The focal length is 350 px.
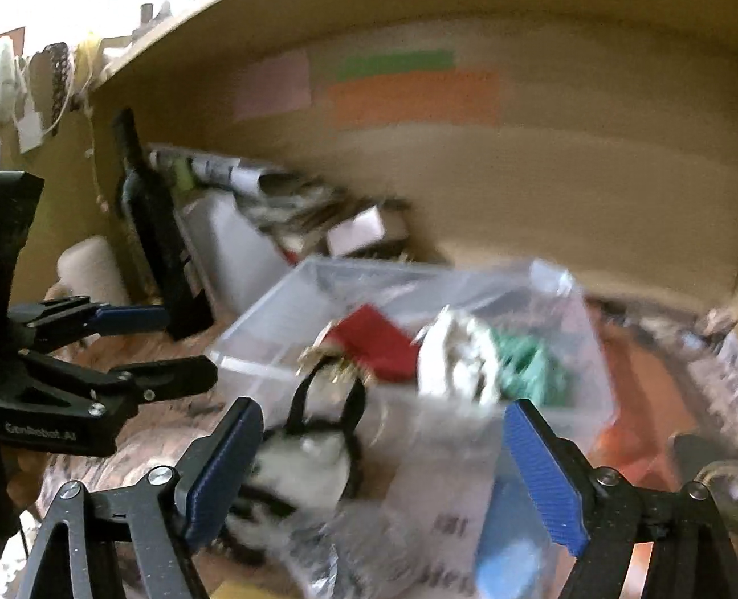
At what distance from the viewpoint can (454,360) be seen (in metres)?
0.237

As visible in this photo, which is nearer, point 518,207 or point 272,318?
point 272,318

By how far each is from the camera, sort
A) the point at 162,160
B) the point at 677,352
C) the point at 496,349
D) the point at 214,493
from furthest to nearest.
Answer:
the point at 162,160
the point at 677,352
the point at 496,349
the point at 214,493

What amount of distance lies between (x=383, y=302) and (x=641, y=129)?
0.334 m

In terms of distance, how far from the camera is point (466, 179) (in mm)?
370

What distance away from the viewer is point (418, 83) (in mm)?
338

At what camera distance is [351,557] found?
4.71 inches

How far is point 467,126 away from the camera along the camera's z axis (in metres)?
0.339

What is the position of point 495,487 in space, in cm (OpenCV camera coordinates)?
(8.0, 11.9, 19.1)

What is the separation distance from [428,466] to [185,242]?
1.096 ft

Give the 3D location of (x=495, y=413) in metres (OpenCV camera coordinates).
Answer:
(0.063, 0.057, 0.163)

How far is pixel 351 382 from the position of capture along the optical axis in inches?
7.22

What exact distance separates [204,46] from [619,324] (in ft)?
1.856

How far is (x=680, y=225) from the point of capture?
26.1 cm

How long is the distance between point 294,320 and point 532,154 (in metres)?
0.295

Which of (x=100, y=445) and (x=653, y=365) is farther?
(x=653, y=365)

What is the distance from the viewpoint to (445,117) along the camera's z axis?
34.5 centimetres

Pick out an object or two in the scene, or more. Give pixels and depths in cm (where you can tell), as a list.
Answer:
- clear bag (354, 553)
- wooden shelf wall (563, 176): 31.4 cm
- pouch (306, 460): 20.6 cm
